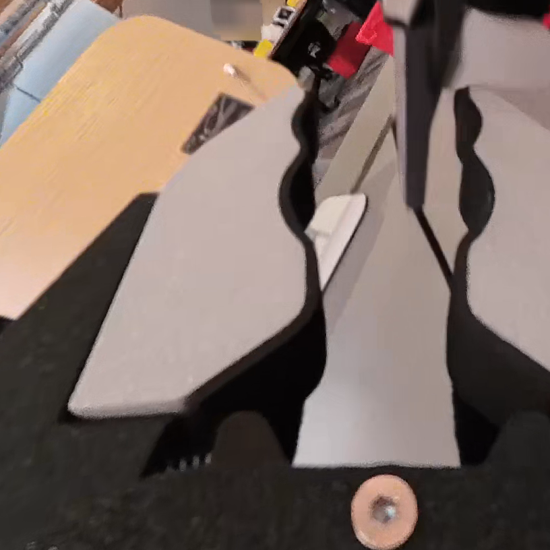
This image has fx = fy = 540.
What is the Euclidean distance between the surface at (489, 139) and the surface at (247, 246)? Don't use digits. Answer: Fifty millimetres.
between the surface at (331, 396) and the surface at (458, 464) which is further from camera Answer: The surface at (331, 396).
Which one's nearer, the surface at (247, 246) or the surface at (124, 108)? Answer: The surface at (247, 246).
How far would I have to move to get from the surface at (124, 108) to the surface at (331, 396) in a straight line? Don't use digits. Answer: Three hundred thirty-four millimetres.
